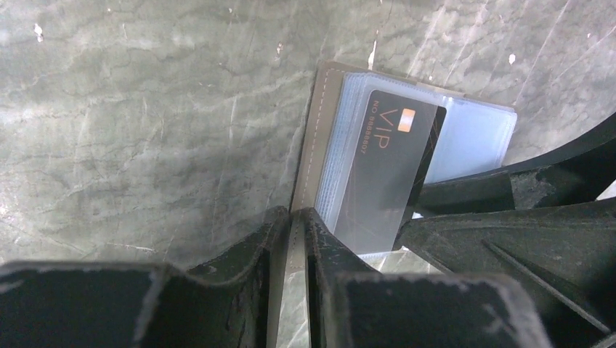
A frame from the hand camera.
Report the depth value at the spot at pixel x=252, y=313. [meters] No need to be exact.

0.07 m

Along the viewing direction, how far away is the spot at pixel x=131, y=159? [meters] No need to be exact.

0.11 m

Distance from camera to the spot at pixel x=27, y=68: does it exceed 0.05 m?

yes

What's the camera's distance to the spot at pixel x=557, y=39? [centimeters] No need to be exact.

22 cm

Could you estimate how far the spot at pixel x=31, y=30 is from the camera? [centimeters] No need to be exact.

9 cm

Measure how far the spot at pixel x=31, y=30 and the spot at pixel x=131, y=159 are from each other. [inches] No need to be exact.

2 in

